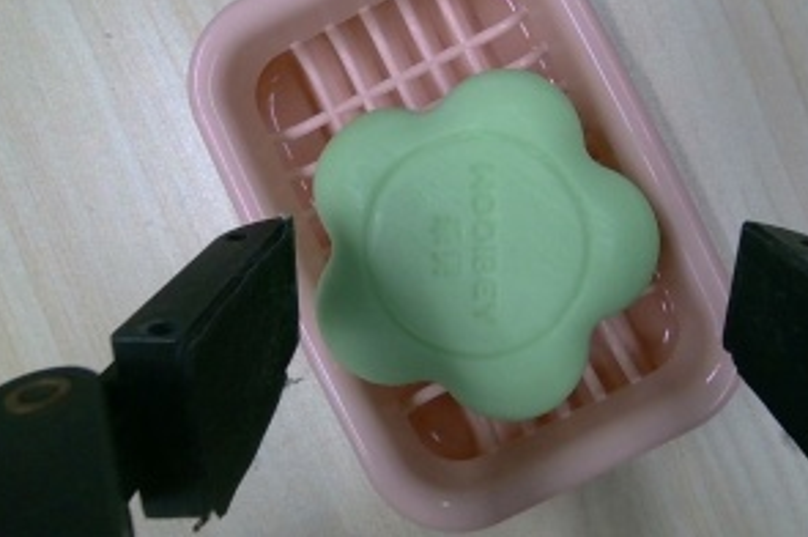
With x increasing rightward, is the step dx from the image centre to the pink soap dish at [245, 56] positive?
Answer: no
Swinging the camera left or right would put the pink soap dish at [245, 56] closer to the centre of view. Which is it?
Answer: left
